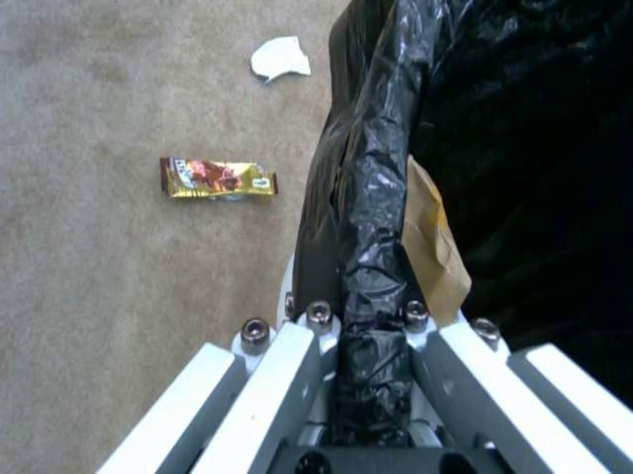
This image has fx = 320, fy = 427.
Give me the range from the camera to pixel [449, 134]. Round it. 9 inches.
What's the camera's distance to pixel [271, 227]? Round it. 24 inches.
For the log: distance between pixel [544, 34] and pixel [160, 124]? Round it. 23 inches.
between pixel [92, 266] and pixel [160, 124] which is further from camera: Pixel [160, 124].
